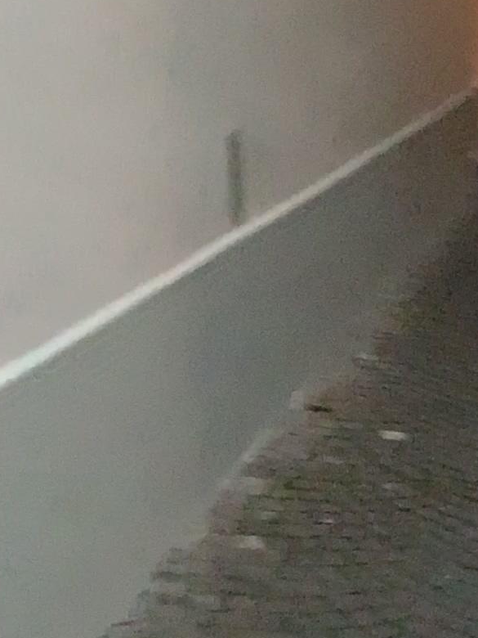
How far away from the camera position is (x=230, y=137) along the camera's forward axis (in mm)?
4041

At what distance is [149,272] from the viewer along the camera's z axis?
3293 mm

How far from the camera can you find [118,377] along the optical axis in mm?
3039

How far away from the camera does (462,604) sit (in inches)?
119

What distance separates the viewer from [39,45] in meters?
2.62

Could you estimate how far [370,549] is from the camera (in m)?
3.30

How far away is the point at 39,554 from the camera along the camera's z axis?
2.62m

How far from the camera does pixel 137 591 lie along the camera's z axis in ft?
9.91

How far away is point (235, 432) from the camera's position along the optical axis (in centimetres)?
398
